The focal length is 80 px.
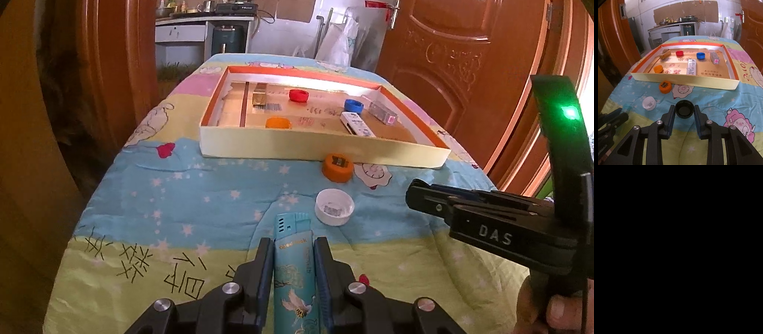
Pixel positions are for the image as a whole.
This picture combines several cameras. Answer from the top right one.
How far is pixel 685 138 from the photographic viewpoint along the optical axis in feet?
0.339

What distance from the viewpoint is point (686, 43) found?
0.327 m

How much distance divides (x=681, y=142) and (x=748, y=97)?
0.563 ft

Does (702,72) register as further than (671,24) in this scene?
No

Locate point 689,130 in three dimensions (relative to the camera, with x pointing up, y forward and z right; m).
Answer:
(-0.080, 0.112, 0.014)

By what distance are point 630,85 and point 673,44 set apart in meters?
0.264

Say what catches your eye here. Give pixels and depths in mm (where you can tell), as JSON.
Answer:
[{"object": "black bottle cap", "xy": [684, 110], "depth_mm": 121}, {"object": "white rectangular pack", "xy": [691, 67], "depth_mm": 208}, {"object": "small clear box", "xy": [714, 58]}, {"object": "brown block", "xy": [665, 54], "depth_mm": 295}, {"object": "red cap", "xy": [679, 53], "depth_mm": 284}, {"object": "blue cap", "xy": [700, 55], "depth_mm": 241}]

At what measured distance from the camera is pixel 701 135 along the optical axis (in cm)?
6.2

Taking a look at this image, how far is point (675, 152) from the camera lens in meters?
0.088

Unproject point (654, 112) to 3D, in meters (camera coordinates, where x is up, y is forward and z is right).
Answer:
(-0.061, 0.148, -0.054)

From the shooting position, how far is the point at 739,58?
0.807ft

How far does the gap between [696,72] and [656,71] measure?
0.395 ft

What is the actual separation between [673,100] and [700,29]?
2106mm

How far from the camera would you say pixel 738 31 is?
96.7 cm

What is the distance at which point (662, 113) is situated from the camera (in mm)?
143

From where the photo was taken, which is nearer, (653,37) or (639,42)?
(653,37)

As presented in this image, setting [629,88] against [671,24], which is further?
[671,24]

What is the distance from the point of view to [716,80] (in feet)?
0.478
